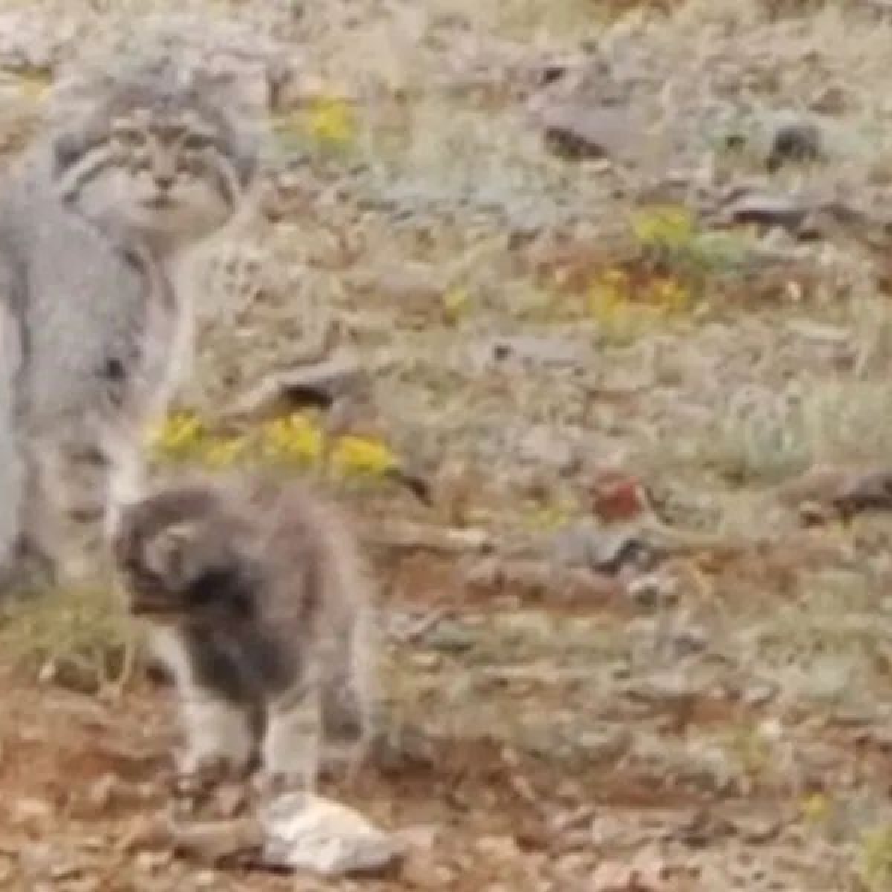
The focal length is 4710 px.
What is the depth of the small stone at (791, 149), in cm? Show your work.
Endpoints: (767, 154), (823, 154)
Actual span ≈ 16.2 cm
Span in the image = 823 - 767 = 56 px
Distance = focal length * actual span / span in the image = 4710 * 16.2 / 56 = 1362.5 cm
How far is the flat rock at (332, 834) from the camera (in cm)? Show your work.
Endpoints: (259, 823), (407, 850)
Actual span ≈ 22.1 cm
Span in the image = sqrt((407 - 259)^2 + (850 - 823)^2) = 150 px
Distance = focal length * actual span / span in the image = 4710 * 22.1 / 150 = 693.9 cm
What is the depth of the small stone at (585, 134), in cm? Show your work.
Endpoints: (542, 127), (639, 131)
Actual span ≈ 28.0 cm
Span in the image = sqrt((639 - 542)^2 + (131 - 127)^2) = 97 px
Distance = focal length * actual span / span in the image = 4710 * 28.0 / 97 = 1359.6 cm
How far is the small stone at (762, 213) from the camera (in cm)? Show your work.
Endpoints: (723, 213), (812, 228)
Actual span ≈ 24.4 cm
Span in the image = sqrt((812 - 723)^2 + (228 - 213)^2) = 90 px
Distance = focal length * actual span / span in the image = 4710 * 24.4 / 90 = 1276.9 cm
